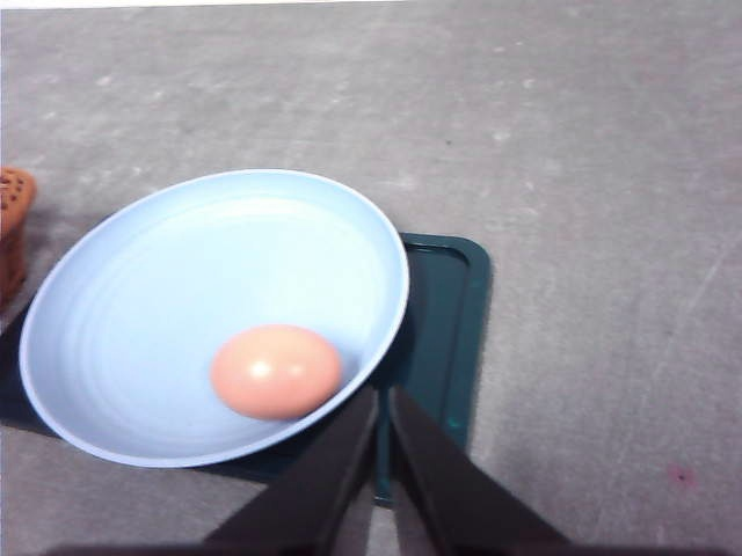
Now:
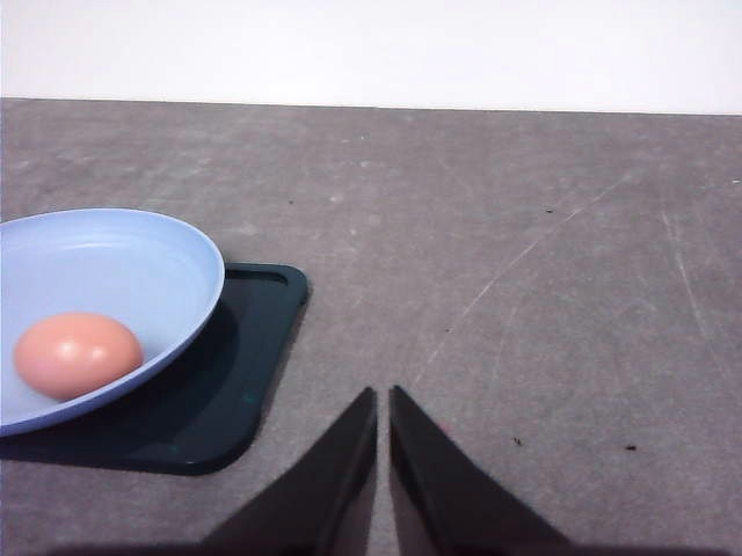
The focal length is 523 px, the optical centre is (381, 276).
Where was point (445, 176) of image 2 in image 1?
[634, 100]
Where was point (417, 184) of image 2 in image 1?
[600, 113]
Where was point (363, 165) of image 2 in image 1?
[526, 85]
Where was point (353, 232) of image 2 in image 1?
[529, 185]
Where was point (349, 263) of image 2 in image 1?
[532, 231]
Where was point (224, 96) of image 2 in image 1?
out of view
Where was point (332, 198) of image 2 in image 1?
[496, 136]
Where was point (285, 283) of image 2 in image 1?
[466, 263]
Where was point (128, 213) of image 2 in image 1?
[287, 175]
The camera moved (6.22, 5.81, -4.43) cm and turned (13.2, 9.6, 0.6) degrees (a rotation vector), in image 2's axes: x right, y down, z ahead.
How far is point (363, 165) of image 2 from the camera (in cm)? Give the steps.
In image 1: (526, 85)
Lens distortion: small
Without the rotation = (526, 85) rotated by (-13.2, -9.6, -0.6) degrees = (428, 216)
Disparity in x = 428 − 363 = 65 px
Pixels from centre = 428 − 381 = 47 px
Depth = (focal length × move right − pixels from centre × move ahead) / disparity = (523 × 6.22 − 47 × (-4.43)) / 65 = (3253.06 − (-208.21)) / 65 = 3461.27 / 65 = 53.3 cm
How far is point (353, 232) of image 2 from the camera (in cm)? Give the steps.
In image 1: (529, 185)
Lens distortion: small
Without the rotation = (529, 185) rotated by (-13.2, -9.6, -0.6) degrees = (436, 307)
Disparity in x = 436 − 353 = 83 px
Pixels from centre = 436 − 381 = 55 px
Depth = (focal length × move right − pixels from centre × move ahead) / disparity = (523 × 6.22 − 55 × (-4.43)) / 83 = (3253.06 − (-243.65)) / 83 = 3496.71 / 83 = 42.1 cm
